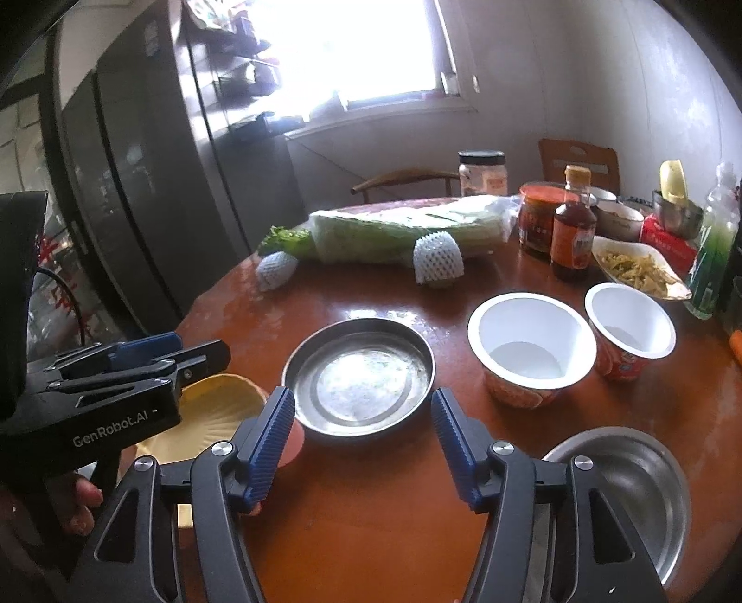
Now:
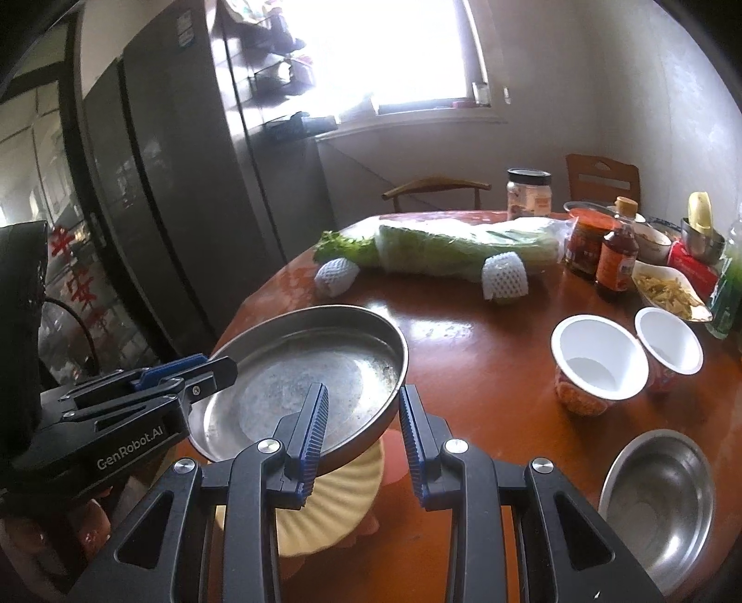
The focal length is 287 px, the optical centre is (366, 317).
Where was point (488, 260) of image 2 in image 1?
[418, 242]
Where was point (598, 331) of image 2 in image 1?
[536, 310]
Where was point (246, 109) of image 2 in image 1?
[210, 113]
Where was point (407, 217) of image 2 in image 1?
[363, 208]
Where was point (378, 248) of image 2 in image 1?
[314, 239]
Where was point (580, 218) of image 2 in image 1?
[529, 194]
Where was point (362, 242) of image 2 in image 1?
[302, 234]
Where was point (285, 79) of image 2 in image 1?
[252, 80]
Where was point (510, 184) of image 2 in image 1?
[462, 167]
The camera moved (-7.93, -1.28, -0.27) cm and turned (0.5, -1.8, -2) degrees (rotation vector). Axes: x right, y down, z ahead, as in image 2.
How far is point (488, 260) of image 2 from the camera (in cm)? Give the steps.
In image 1: (418, 242)
Lens distortion: too large to triangulate
Depth by eye ≈ 34.0 cm
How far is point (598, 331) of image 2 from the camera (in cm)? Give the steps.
In image 1: (536, 310)
Lens distortion: too large to triangulate
Depth by eye ≈ 22.5 cm
